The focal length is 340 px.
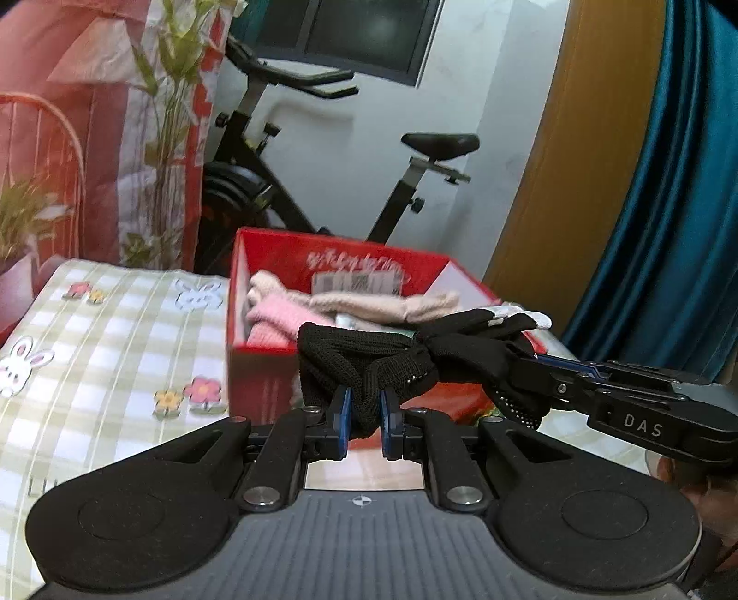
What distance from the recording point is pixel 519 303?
34.66 inches

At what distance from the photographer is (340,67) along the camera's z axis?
112.5 cm

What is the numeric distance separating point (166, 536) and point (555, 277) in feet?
3.209

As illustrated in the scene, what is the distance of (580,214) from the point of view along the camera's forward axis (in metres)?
0.745

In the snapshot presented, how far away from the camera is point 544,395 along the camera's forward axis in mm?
171

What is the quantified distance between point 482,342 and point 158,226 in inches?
33.69

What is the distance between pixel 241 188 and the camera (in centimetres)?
102.1

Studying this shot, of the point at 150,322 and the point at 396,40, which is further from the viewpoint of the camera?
the point at 396,40

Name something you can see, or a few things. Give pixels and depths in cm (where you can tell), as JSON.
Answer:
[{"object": "red strawberry box", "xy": [258, 369], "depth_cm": 23.3}, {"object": "blue curtain", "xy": [669, 185]}, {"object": "green checked cloth", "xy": [116, 333], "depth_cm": 35.5}]

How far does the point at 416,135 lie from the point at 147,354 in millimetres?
952

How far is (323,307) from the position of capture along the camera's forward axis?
389 mm

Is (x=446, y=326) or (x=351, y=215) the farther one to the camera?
(x=351, y=215)

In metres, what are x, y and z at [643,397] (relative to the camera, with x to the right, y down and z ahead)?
(0.132, 0.040, 0.120)

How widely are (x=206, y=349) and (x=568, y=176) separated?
2.811ft

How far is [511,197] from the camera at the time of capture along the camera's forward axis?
3.002ft

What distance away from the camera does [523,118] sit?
2.857 feet

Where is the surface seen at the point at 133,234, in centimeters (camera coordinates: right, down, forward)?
(-53.7, -18.3, 65.9)

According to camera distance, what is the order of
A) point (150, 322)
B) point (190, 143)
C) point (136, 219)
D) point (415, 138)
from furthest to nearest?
point (415, 138) > point (190, 143) > point (136, 219) > point (150, 322)
